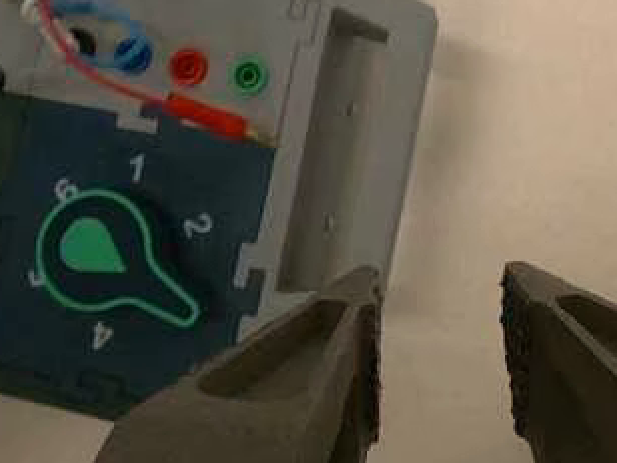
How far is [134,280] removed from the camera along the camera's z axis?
0.958 feet

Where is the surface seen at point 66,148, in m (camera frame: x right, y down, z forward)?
(-0.088, -0.031, 0.322)

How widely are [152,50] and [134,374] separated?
0.117 m

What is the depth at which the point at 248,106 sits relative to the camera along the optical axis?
30.6 cm

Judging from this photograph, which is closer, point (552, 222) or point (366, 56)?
point (366, 56)

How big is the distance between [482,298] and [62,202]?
0.586ft

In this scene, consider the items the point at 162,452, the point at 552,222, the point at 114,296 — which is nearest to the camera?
the point at 162,452

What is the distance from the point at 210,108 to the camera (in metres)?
0.303

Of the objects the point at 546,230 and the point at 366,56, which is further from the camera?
the point at 546,230

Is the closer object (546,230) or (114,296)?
(114,296)

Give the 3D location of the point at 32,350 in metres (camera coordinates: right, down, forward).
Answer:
(-0.098, 0.042, 0.322)

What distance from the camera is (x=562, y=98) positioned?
36.4 centimetres

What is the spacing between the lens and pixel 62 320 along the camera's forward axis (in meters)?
0.320

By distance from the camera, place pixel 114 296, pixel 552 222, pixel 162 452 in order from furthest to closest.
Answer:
pixel 552 222 > pixel 114 296 > pixel 162 452

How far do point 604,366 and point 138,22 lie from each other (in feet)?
0.858

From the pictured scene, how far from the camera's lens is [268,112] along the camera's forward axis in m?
0.304

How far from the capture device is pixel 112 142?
0.318m

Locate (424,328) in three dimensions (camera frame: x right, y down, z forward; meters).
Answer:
(0.052, 0.042, 0.375)

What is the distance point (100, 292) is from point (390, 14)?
0.452 feet

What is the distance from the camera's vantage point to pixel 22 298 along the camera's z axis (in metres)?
0.324

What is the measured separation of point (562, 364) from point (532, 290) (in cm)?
1.7

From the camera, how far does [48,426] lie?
0.415 metres

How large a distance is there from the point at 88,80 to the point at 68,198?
5.0 centimetres
